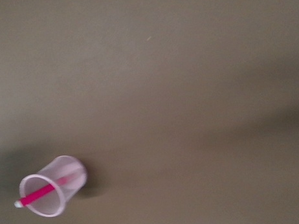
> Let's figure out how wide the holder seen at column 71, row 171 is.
Looks like 78 mm.
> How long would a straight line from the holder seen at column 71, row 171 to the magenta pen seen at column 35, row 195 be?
My estimate is 80 mm.
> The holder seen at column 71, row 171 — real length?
Around 130 mm, longest side.
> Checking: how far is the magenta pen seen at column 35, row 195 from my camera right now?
Roughly 468 mm from the viewpoint.
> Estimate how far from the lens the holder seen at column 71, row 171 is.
The holder seen at column 71, row 171 sits about 495 mm away.
